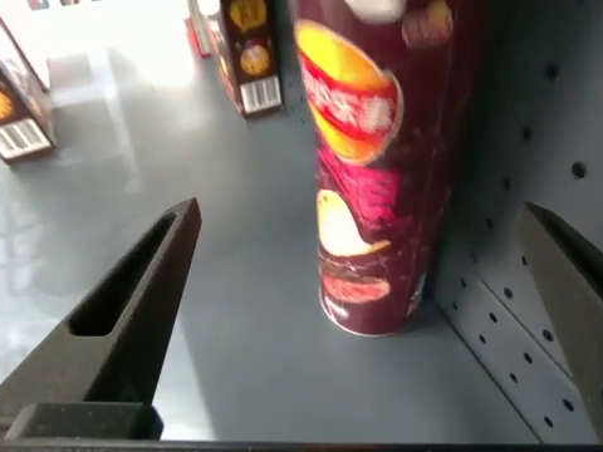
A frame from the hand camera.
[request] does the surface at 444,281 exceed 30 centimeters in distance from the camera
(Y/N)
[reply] N
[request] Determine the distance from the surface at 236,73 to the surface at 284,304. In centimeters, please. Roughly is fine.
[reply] about 22 centimeters
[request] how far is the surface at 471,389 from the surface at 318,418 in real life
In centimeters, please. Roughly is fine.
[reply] about 9 centimeters
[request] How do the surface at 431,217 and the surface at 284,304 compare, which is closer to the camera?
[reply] the surface at 431,217
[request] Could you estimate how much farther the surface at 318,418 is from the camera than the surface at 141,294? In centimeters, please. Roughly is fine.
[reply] about 14 centimeters
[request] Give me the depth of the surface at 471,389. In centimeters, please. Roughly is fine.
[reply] about 23 centimeters
